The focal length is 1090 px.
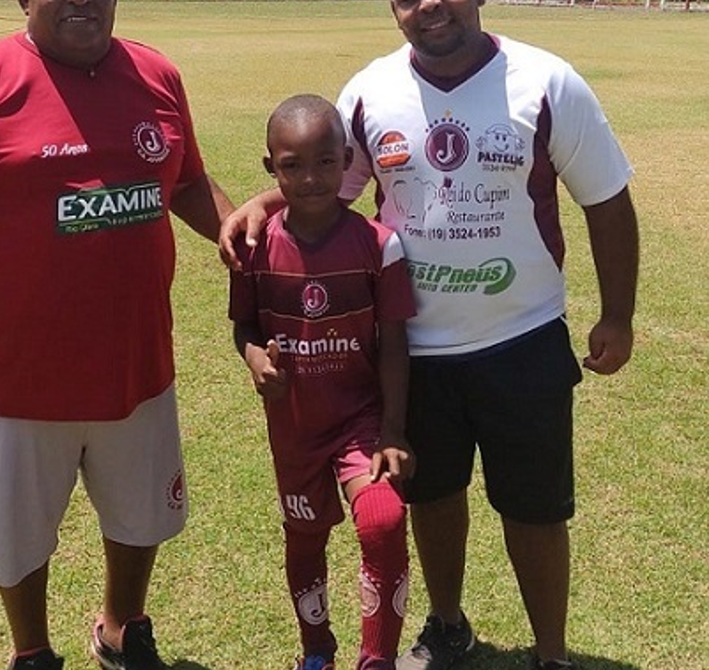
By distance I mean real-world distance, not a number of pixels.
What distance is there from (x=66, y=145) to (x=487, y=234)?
3.74 ft

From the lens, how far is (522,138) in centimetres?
292

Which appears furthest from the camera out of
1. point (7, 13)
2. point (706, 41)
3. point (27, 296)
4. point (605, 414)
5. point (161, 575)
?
point (7, 13)

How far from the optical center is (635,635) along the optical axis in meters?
3.77

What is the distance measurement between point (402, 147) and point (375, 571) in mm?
1145

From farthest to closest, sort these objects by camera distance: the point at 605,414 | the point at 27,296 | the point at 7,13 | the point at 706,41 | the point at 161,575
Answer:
the point at 7,13
the point at 706,41
the point at 605,414
the point at 161,575
the point at 27,296

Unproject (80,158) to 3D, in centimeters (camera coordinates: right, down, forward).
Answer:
(-71, -46, 277)

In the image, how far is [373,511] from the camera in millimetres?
2872

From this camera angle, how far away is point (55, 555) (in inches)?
164

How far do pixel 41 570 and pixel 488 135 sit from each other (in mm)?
1798

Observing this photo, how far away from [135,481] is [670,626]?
194 cm

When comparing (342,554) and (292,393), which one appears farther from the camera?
(342,554)

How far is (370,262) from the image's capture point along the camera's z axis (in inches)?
118

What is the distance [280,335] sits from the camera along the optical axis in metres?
3.05

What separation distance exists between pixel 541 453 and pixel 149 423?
3.74ft

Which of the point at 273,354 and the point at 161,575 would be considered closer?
the point at 273,354

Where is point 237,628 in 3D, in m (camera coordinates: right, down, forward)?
(-0.41, 1.03, 3.75)

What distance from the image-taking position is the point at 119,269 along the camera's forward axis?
290 cm

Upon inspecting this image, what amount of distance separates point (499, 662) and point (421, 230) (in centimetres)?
154

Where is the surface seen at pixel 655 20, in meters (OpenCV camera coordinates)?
(11.85, -12.45, 44.42)

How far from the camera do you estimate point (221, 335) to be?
6.65m

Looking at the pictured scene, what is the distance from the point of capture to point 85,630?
12.2ft

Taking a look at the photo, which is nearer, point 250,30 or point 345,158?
point 345,158
